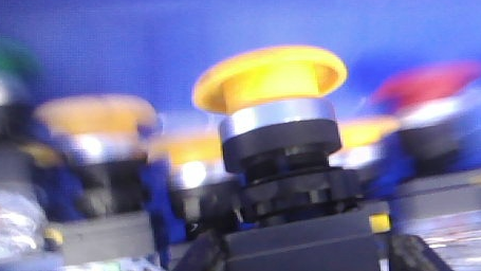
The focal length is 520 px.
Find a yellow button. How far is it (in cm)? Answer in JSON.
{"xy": [275, 73], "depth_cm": 11.2}
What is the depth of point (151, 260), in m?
0.209
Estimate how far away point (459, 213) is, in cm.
22.0
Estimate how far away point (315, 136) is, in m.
0.110
